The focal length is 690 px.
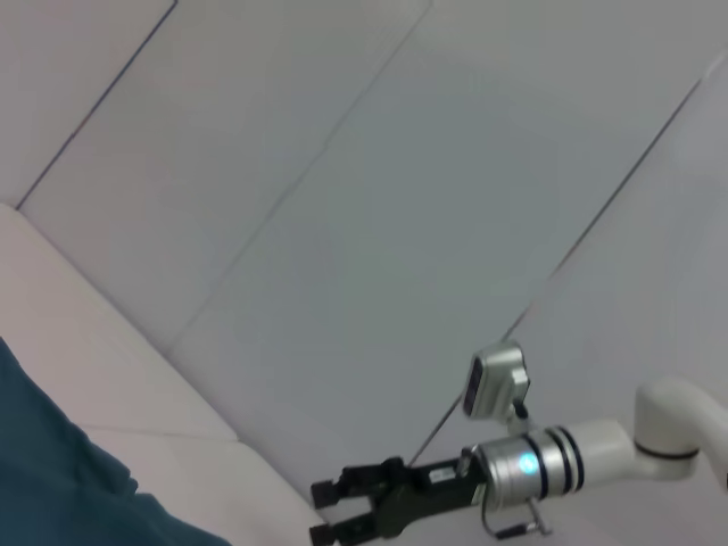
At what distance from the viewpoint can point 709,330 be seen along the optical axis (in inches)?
31.02

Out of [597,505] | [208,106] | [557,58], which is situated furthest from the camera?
[208,106]

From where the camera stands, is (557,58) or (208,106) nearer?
(557,58)

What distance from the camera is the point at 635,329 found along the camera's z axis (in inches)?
31.96

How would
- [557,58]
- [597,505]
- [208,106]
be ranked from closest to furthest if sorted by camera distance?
[597,505]
[557,58]
[208,106]

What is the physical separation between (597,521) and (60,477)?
0.57 m

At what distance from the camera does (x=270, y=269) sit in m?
0.98

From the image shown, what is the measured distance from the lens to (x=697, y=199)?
82.3 centimetres

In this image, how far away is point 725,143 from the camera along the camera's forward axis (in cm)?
82.8

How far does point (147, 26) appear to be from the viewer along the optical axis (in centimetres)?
111.0

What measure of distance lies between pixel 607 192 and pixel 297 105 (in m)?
0.46

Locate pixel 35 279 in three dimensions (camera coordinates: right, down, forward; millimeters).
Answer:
(-410, 2, 893)

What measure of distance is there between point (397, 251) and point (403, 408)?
20.7 cm

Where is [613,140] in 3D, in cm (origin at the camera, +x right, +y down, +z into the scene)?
(32.1, -17.2, 87.1)

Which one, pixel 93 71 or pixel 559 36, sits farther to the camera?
pixel 93 71

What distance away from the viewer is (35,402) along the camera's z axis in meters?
0.58

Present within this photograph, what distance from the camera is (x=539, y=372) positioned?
83.3cm

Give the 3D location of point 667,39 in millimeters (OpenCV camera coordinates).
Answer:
(391, -301, 880)

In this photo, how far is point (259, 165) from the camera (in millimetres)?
1022

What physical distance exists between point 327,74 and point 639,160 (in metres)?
0.45

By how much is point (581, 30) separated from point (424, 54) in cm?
21.0

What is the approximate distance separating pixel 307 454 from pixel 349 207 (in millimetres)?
337

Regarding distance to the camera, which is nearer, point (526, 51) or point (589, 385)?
point (589, 385)
